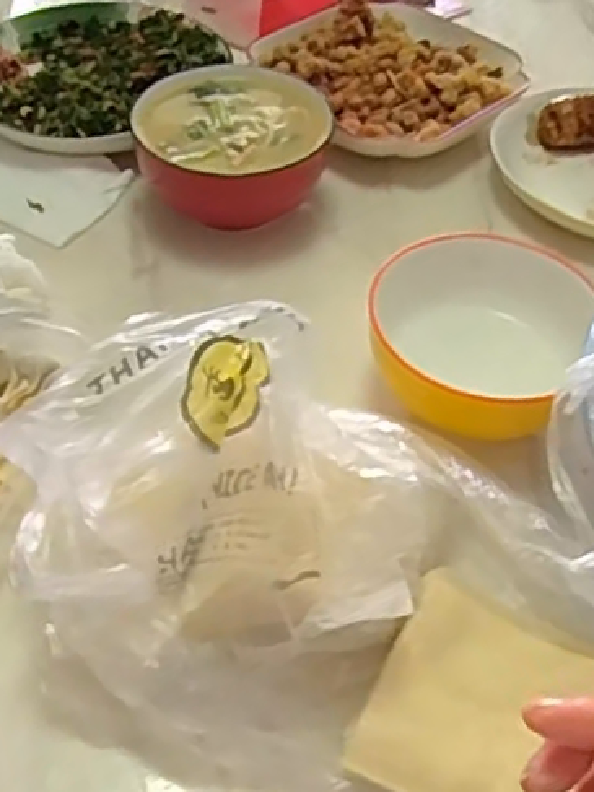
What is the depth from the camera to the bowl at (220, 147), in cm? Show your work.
Edges: (131, 133), (333, 133)
Physical span across the line of sight ≈ 13.6 cm
Span in pixels = 333 - 131 = 202 px
Focal length ≈ 920 px
Depth = focal length * physical span / span in pixels = 920 * 13.6 / 202 = 61.9 cm
